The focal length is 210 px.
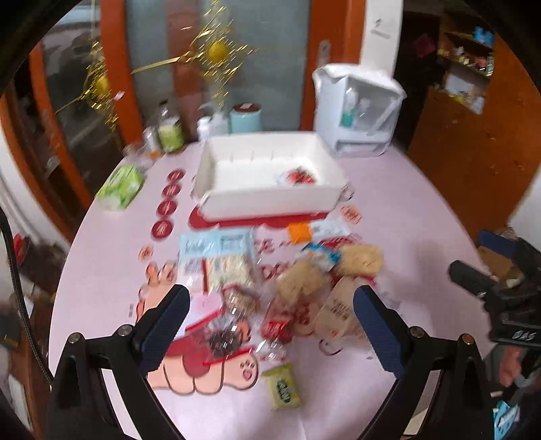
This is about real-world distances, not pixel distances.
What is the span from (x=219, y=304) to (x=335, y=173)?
1.189 feet

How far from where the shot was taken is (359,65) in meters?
0.51

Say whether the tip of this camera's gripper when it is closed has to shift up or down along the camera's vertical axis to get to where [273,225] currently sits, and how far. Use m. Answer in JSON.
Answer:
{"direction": "up", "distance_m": 0.042}

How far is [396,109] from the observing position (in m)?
0.50

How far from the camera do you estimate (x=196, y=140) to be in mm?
706

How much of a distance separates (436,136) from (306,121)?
5.797ft

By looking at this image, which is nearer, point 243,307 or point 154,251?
point 243,307

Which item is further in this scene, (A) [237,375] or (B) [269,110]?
(B) [269,110]

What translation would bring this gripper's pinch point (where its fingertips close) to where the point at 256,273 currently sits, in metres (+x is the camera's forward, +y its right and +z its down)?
(0.211, -0.020, 0.039)

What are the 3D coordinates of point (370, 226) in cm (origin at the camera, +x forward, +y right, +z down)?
(44.3, 23.7, -0.8)

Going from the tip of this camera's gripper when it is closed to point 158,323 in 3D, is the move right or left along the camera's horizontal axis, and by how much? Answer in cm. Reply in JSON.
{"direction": "left", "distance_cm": 4.7}

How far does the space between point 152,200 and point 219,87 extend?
430 millimetres

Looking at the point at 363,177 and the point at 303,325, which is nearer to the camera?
the point at 303,325

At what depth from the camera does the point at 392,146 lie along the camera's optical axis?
738 millimetres

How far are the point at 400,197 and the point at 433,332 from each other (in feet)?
1.28

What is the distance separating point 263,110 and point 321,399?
815 mm

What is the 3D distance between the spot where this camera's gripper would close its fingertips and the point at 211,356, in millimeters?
213

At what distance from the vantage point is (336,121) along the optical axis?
0.52 metres

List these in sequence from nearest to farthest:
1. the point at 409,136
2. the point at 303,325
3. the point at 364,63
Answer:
1. the point at 303,325
2. the point at 364,63
3. the point at 409,136

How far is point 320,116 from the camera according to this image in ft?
1.93

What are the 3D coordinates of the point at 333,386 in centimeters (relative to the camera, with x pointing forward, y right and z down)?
(23.7, 9.8, 23.7)

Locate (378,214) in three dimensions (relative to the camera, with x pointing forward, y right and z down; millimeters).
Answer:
(467, 274, -38)

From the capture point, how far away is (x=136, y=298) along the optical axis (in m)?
0.32

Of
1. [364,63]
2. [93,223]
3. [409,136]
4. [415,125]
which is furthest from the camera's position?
[409,136]

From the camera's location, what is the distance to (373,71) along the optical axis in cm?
43.6

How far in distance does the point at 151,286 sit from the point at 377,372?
1.392 ft

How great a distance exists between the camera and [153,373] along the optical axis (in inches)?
9.21
